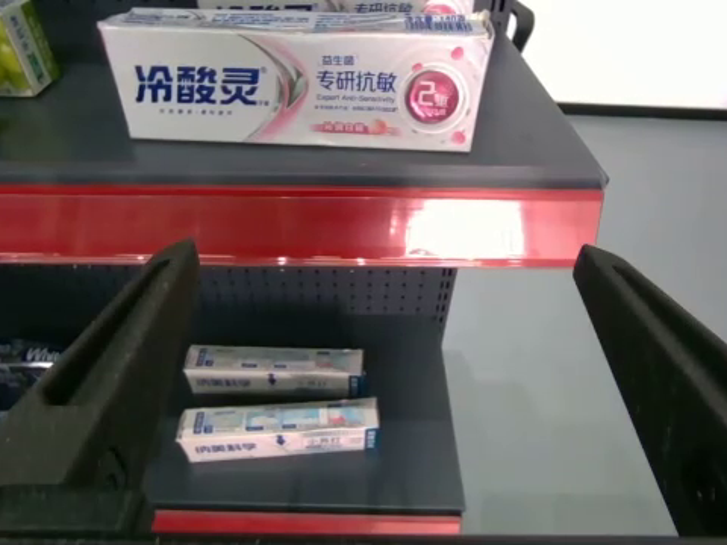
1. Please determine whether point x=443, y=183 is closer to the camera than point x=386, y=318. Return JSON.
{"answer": true}
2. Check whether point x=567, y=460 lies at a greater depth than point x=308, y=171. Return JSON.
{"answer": true}
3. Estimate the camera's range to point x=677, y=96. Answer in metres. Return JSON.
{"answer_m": 2.700}
